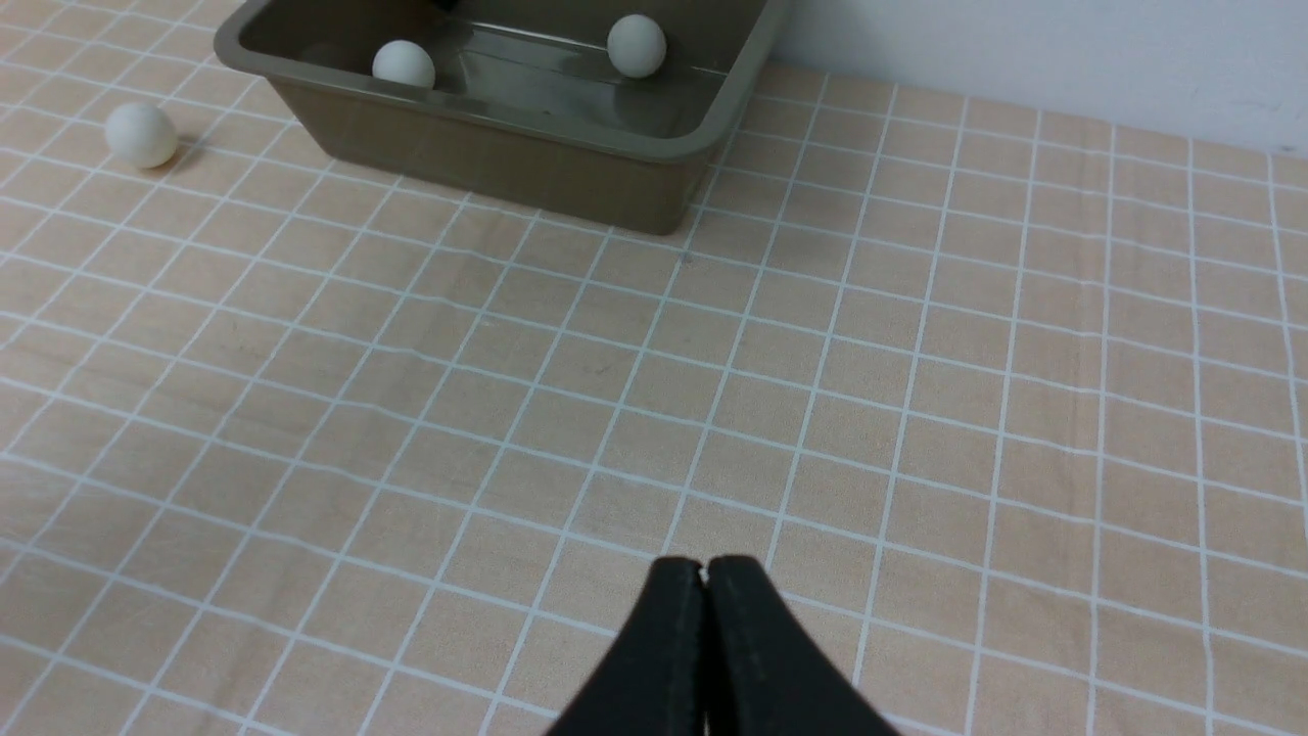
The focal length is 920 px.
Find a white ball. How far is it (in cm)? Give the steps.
Position in the image: (638, 44)
Edge pixels: (607, 46), (665, 46)
Size in pixels = 665 - 607 = 58 px
Real size ≈ 4.0 cm
Depth = focal length × real size / size in pixels = 920 × 4.0 / 58 = 63.4 cm
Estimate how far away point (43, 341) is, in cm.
51.7
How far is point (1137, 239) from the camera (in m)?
0.559
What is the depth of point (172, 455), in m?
0.471
